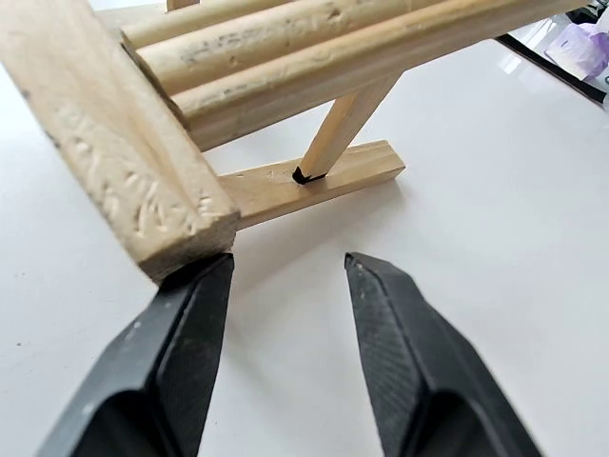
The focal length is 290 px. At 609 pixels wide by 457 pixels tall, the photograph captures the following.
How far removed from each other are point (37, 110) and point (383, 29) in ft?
0.334

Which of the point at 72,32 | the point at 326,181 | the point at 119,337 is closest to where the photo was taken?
the point at 119,337

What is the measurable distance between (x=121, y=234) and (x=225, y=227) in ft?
0.079

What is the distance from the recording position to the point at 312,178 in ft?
0.641

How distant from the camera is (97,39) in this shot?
81 millimetres

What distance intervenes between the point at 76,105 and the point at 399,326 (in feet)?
0.318

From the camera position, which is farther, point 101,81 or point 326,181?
point 326,181

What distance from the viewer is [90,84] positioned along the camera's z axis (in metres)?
0.077

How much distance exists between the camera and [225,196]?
76mm

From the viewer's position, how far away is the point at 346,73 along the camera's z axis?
0.092 m

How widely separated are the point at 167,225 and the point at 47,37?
0.066 m

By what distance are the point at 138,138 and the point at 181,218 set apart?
2.5cm

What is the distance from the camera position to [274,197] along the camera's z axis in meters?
0.185

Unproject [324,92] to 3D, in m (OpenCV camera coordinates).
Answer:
(0.008, -0.049, 0.093)

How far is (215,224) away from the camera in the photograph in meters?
0.074

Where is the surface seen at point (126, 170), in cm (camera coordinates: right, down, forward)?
(-4.4, -1.9, 7.3)

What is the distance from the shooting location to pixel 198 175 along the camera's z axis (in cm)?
7.6

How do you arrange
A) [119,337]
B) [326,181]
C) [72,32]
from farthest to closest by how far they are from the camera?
[326,181] > [72,32] > [119,337]

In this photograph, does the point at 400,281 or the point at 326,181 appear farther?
the point at 326,181

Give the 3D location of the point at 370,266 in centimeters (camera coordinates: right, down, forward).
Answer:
(2.0, 0.6, 8.2)

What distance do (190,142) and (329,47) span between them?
0.052 metres

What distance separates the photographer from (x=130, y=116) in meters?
0.077

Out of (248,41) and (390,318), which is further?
(248,41)
